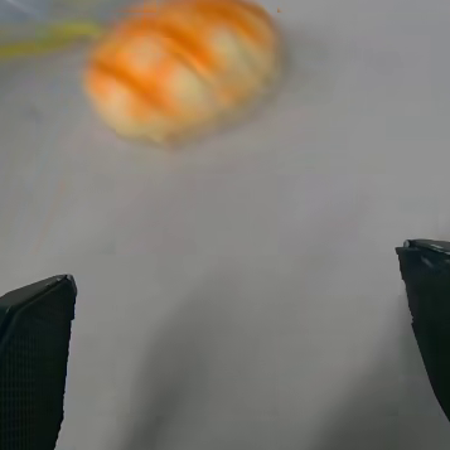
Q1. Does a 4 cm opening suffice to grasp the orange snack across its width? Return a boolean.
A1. false

